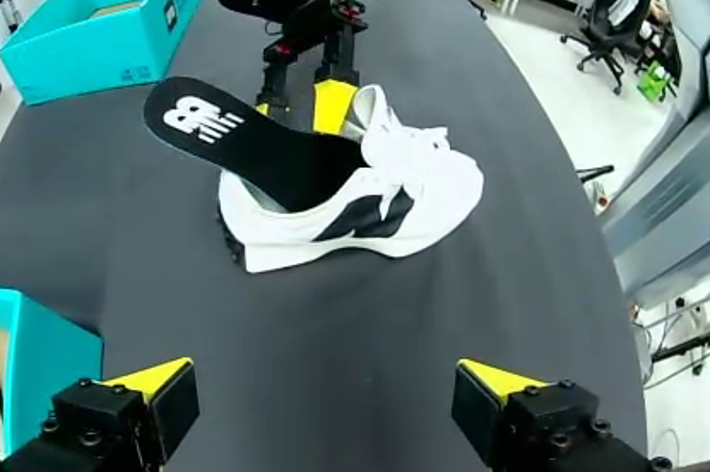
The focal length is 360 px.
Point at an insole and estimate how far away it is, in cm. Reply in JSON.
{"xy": [298, 168], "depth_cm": 29.3}
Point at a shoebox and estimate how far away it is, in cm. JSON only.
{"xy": [108, 31], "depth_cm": 39.7}
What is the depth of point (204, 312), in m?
0.339
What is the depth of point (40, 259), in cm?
34.3
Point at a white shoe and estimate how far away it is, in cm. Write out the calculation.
Pixel: (420, 187)
Opposite edges: (243, 260), (445, 138)
Size in the image = √((445 − 243)² + (260 − 138)²) = 236 px
Actual size ≈ 24.5 cm
Depth = focal length × actual size ÷ size in the image = 360 × 24.5 ÷ 236 = 37.4 cm
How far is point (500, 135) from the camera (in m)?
0.496
